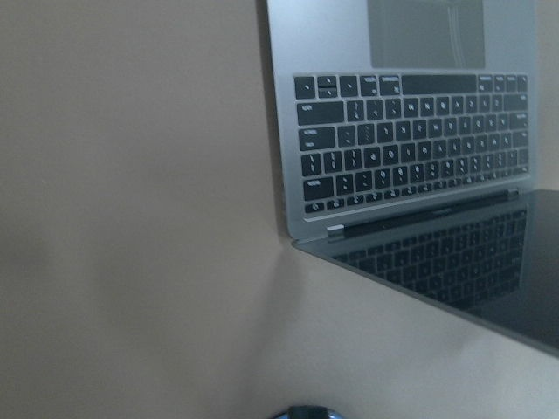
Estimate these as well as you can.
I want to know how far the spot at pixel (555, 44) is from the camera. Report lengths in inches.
17.3 inches
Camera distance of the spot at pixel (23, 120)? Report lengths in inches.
8.7 inches
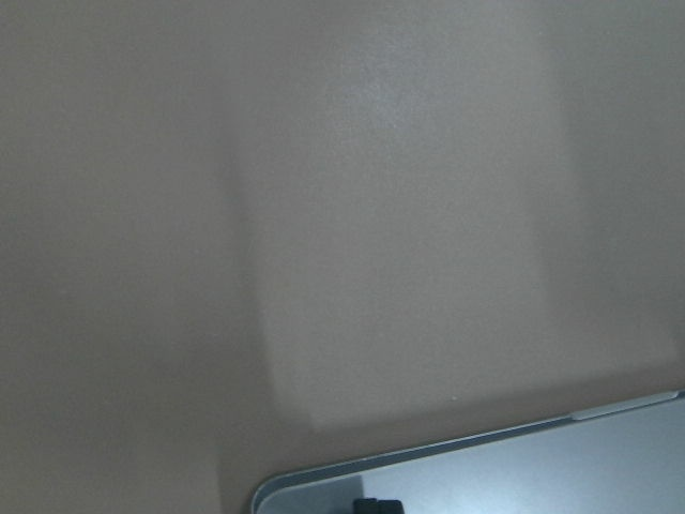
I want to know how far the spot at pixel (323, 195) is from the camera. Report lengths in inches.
7.6 inches
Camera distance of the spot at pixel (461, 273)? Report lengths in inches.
8.1 inches
